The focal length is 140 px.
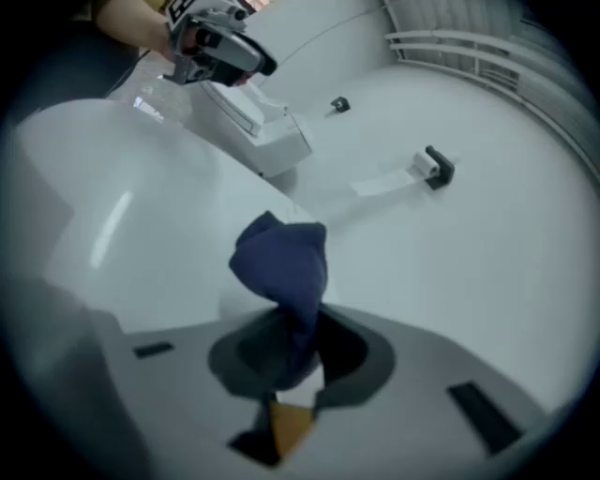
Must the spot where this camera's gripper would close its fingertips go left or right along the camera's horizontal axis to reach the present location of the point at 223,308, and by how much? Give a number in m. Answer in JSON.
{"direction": "left", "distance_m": 0.078}

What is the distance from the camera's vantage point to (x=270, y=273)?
9.8 cm

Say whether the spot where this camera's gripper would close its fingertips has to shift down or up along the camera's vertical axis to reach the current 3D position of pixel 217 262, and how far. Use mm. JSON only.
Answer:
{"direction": "up", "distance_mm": 22}

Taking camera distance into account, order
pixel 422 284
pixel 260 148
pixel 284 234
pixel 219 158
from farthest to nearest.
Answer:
pixel 260 148 > pixel 422 284 > pixel 219 158 > pixel 284 234

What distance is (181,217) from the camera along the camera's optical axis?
0.437 feet

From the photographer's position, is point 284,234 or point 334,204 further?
point 334,204

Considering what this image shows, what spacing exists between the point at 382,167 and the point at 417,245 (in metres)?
0.435

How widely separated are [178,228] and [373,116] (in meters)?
1.325

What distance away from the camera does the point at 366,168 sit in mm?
677

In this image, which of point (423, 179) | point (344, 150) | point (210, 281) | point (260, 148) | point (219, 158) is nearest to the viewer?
point (210, 281)

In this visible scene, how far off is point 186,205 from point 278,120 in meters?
0.992

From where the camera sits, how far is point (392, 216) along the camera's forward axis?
0.515 meters

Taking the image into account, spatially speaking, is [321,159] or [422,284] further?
[321,159]

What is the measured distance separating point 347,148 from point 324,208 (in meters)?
0.474

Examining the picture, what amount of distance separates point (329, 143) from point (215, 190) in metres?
1.018

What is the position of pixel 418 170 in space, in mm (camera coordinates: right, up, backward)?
(502, 288, -467)

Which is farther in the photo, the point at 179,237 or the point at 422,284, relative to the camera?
the point at 422,284

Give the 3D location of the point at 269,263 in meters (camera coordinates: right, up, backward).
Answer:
(-0.023, -0.019, -0.100)

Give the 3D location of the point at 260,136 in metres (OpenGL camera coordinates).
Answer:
(-0.237, 0.584, -0.699)

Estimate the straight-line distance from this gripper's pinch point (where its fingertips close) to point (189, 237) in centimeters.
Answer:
13.3

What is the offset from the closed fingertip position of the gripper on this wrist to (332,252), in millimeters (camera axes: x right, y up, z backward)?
(142, -13, -496)

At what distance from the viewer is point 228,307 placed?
0.140 metres

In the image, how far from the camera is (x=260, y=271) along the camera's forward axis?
0.099 meters

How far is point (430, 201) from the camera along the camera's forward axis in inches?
17.39

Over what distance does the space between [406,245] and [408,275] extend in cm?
11.0

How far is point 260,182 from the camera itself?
0.314m

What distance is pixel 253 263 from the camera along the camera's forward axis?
10.2 cm
